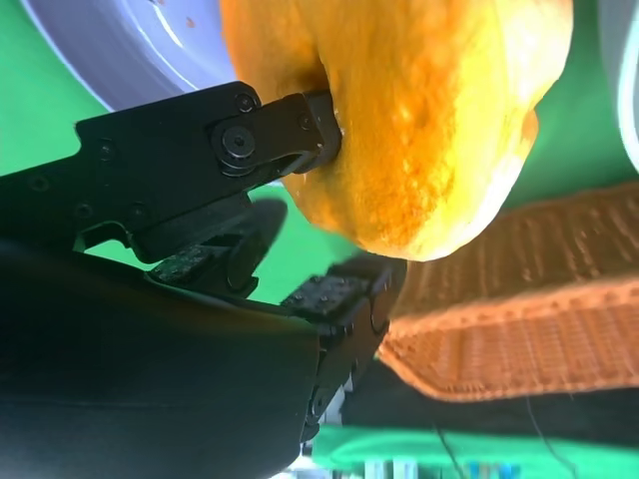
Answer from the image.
Q: Depth of the surface at [18, 40] minus depth of the surface at [48, 179]?
(a) 2 inches (b) 5 inches
A: b
Q: Next, the distance between the surface at [18, 40] and the surface at [153, 161].
(a) 7 inches (b) 12 inches (c) 21 inches (d) 35 inches
A: a
Q: Would you say the surface at [567, 228] lies more than 5 inches from where the camera is?
(a) No (b) Yes
A: b
Q: I'd like the distance from the camera to the surface at [153, 161].
(a) 3 inches (b) 1 inch (c) 5 inches (d) 2 inches
A: a
Q: Report the point-to-point distance between the surface at [48, 179] and the surface at [455, 345].
(a) 14 inches (b) 3 inches (c) 7 inches (d) 30 inches
A: a
